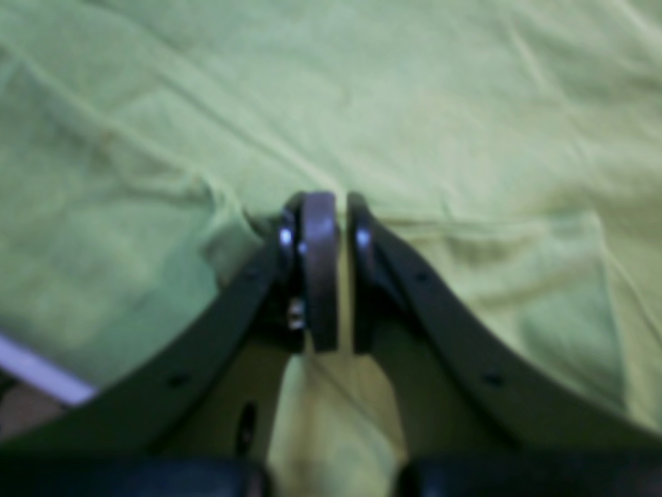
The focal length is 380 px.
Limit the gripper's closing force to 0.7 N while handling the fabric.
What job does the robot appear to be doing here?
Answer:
Handling or folding cloth
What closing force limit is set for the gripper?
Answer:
The gripper's closing force is limited to 0.7 N.
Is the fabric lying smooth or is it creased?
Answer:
The fabric is creased, with several folds and ridges.
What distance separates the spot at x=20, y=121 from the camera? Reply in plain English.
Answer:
The spot at x=20, y=121 is at a depth of 130 mm.
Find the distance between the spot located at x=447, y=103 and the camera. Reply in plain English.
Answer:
The distance from the camera to the spot located at x=447, y=103 is 141 mm.
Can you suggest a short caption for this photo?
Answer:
Dark gripper over pale green fabric
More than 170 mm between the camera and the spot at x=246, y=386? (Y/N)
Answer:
N
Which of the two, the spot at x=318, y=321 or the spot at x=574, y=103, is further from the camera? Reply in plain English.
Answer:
In terms of distance to the camera, between the spot at x=318, y=321 and the spot at x=574, y=103 the larger belongs to the spot at x=574, y=103.
